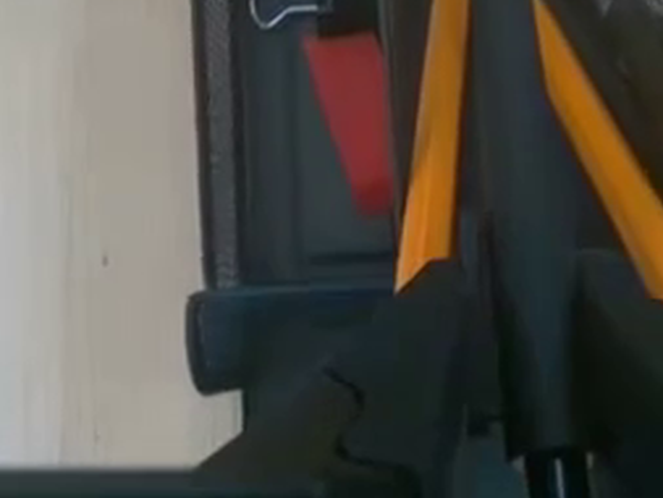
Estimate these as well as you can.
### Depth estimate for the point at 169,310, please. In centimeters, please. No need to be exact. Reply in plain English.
Seen from the camera, the point at 169,310 lies at a depth of 24 cm.

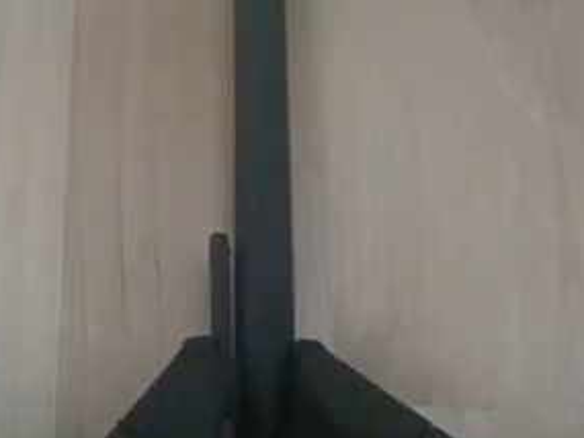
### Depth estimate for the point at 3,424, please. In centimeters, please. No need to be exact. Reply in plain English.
Seen from the camera, the point at 3,424 lies at a depth of 9 cm.

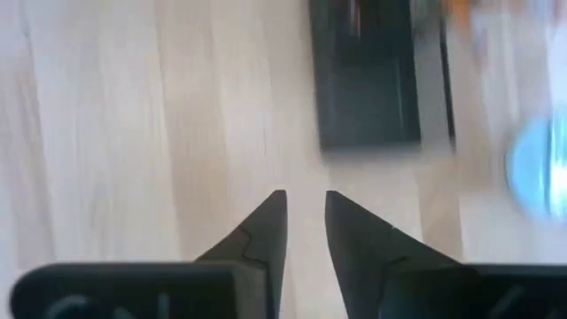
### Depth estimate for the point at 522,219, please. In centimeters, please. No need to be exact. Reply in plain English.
Seen from the camera, the point at 522,219 lies at a depth of 31 cm.

